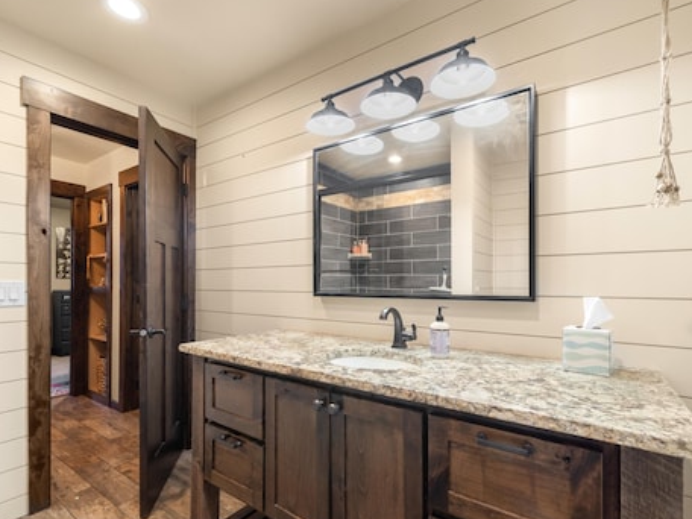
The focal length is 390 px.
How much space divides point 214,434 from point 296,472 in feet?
1.54

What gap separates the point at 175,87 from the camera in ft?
8.95

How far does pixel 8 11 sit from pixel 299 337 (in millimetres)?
2179

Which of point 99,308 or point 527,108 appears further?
point 99,308

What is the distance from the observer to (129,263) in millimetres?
3501

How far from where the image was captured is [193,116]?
298cm

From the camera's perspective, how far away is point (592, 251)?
1.37m

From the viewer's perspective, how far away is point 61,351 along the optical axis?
606 centimetres

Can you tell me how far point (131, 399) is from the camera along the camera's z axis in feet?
11.5

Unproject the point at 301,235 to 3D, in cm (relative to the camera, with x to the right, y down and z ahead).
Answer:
(-25, -13, 228)

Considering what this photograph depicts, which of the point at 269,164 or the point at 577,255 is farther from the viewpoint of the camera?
the point at 269,164

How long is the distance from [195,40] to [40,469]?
8.09ft

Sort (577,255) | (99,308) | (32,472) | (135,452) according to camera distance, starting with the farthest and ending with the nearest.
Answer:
(99,308) > (135,452) > (32,472) > (577,255)

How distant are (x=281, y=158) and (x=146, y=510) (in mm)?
2045

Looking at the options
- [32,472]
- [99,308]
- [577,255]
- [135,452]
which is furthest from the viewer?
[99,308]

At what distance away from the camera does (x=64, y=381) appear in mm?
4498

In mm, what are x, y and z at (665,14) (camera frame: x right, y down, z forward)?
(866, -660, 1045)

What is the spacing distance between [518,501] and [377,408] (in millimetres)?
425

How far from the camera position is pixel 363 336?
2.00 metres

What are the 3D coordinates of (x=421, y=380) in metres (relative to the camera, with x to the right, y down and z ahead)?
(0.23, 0.36, 1.14)

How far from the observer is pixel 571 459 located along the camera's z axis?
836 millimetres

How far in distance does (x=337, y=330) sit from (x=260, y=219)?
91cm

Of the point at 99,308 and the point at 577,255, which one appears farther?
the point at 99,308
